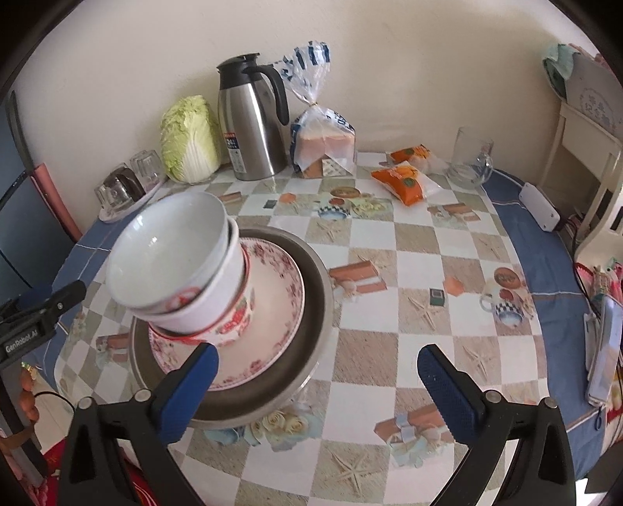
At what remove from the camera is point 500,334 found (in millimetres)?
217

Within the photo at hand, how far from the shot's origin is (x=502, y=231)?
330 mm

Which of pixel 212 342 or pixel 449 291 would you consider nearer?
pixel 212 342

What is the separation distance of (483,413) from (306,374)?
139 millimetres

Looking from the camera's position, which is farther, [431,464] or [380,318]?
[380,318]

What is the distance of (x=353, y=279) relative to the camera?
0.30 metres

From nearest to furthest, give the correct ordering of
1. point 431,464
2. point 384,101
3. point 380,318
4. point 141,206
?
point 431,464 → point 380,318 → point 384,101 → point 141,206

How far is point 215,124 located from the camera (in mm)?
470

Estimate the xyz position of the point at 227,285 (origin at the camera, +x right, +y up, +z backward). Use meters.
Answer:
(-0.061, -0.023, -0.166)

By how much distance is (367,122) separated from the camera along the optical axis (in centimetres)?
50.2

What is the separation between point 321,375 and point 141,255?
0.21 metres

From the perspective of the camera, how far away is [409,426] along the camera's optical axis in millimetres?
171

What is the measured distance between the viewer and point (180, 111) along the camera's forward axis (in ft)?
1.28

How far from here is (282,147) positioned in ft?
1.64

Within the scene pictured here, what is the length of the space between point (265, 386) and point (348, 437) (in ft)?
0.32

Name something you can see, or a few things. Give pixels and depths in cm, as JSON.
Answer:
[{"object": "round kitchen table", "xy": [448, 253], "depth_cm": 31.1}, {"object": "steel thermos", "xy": [253, 124], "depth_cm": 42.1}, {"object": "floral plate", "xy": [268, 312], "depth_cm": 24.6}, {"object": "metal basin", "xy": [311, 312], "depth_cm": 21.1}]

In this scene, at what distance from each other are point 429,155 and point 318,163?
0.793 ft

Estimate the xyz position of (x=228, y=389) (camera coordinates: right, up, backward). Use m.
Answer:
(-0.072, -0.115, -0.172)
